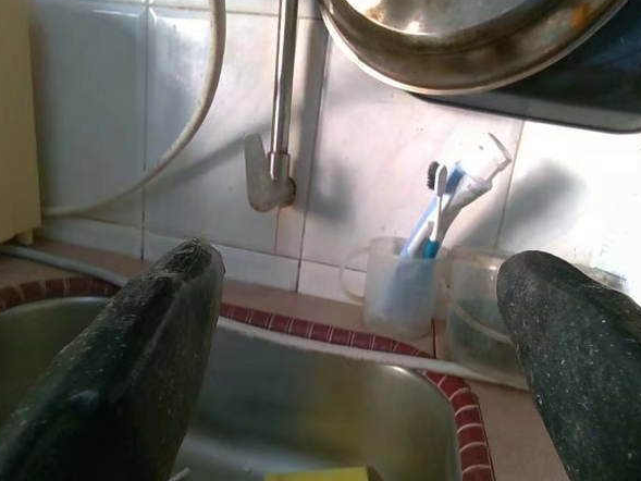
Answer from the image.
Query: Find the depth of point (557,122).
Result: 385 millimeters
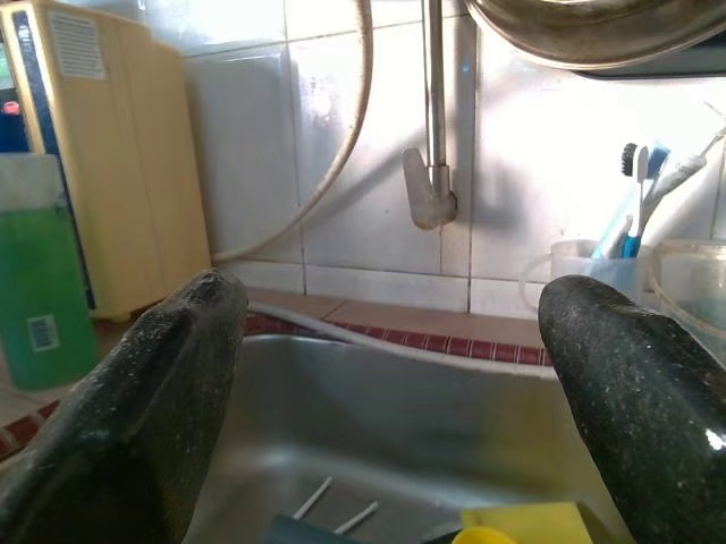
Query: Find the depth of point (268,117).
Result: 499 millimeters
